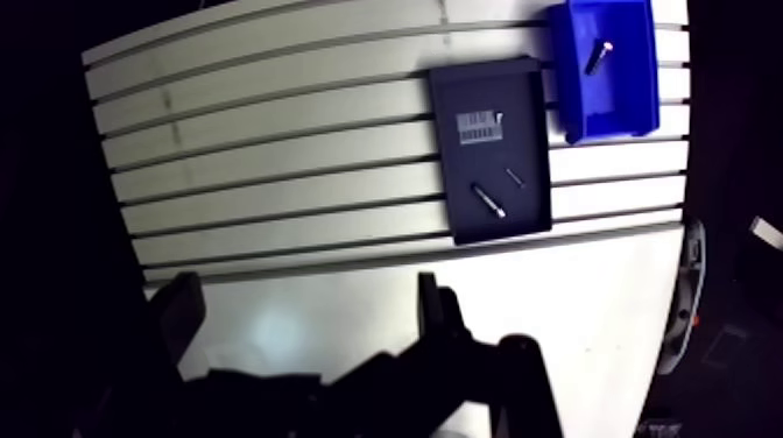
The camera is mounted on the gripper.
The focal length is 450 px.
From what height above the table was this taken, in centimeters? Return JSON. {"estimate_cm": 51.5}
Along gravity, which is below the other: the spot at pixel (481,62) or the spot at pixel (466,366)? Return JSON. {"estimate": "spot at pixel (481,62)"}
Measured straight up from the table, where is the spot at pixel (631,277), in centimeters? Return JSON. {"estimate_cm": 0.0}
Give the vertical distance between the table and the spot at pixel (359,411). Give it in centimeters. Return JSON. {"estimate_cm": 44.7}
